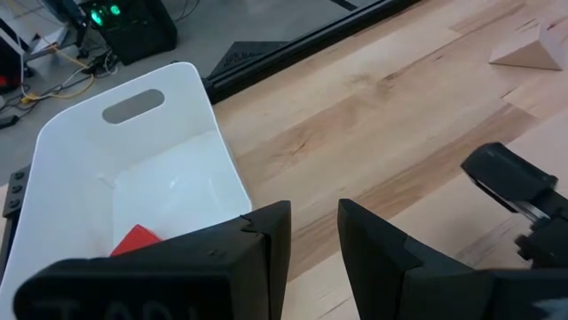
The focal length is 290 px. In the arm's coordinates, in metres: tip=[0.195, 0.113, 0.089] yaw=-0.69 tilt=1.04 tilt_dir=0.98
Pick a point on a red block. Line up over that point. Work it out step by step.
Red block: pixel (136, 240)
Spot straight below the gripper: (329, 291)
Offset right in the picture ~ -0.143 m
Offset up in the picture ~ 0.037 m
Picture right, in the arm's axes = (cos(yaw), sin(yaw)) = (cos(-0.69), sin(-0.69)) = (0.771, -0.637)
Picture up, in the arm's axes = (-sin(yaw), cos(yaw)) = (0.637, 0.771)
Move = offset right * picture right + offset up * picture up = -0.143 * (0.771, -0.637) + 0.037 * (0.637, 0.771) = (-0.087, 0.120) m
Target = tip + move = (0.195, 0.113) + (-0.087, 0.120) = (0.108, 0.233) m
Distance to move = sqrt((-0.087)**2 + 0.120**2) = 0.148 m
Lined up before moving (within 0.02 m)? 0.148 >= 0.02, so no
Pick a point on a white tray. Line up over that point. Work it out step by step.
White tray: pixel (134, 179)
Spot straight below the gripper: (329, 291)
Offset right in the picture ~ -0.188 m
Offset up in the picture ~ 0.116 m
Picture right, in the arm's axes = (cos(yaw), sin(yaw)) = (cos(-0.69), sin(-0.69)) = (0.771, -0.637)
Picture up, in the arm's axes = (-sin(yaw), cos(yaw)) = (0.637, 0.771)
Move = offset right * picture right + offset up * picture up = -0.188 * (0.771, -0.637) + 0.116 * (0.637, 0.771) = (-0.071, 0.209) m
Target = tip + move = (0.195, 0.113) + (-0.071, 0.209) = (0.124, 0.322) m
Distance to move = sqrt((-0.071)**2 + 0.209**2) = 0.221 m
Lined up before moving (within 0.02 m)? 0.221 >= 0.02, so no
